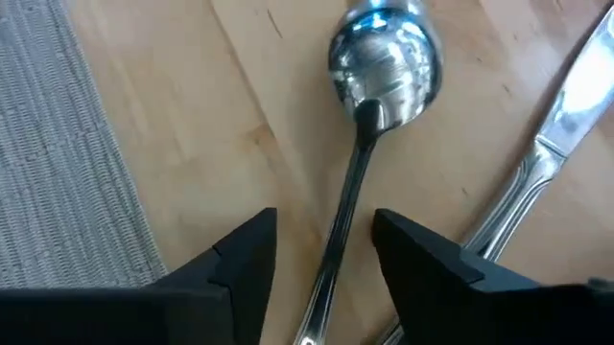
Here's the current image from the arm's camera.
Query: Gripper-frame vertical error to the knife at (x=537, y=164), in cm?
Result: up by 2.1 centimetres
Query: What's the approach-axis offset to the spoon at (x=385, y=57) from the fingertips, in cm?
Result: 0.6 centimetres
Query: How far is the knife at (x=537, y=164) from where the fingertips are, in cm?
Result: 7.3 centimetres
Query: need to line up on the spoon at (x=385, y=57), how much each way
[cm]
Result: right by 1.3 centimetres and up by 5.6 centimetres
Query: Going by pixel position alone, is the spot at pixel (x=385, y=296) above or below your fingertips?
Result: below
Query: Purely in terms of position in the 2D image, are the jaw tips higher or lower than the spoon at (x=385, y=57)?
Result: lower
